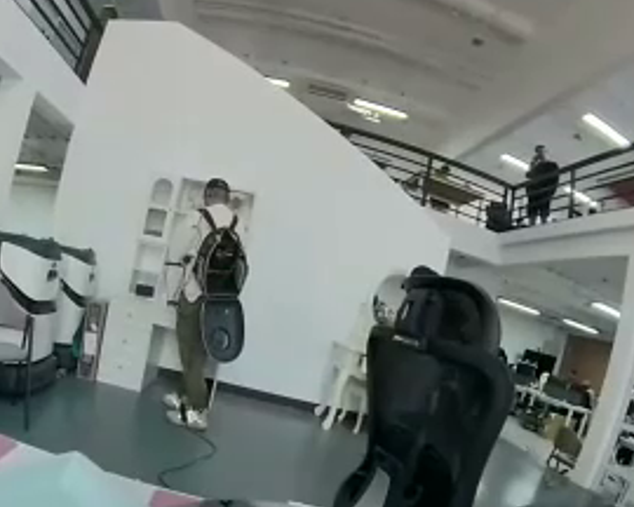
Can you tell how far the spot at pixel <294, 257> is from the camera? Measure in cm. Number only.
331
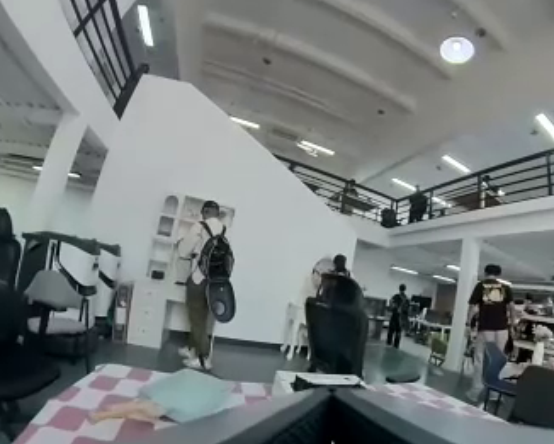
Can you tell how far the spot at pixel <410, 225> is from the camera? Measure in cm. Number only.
515
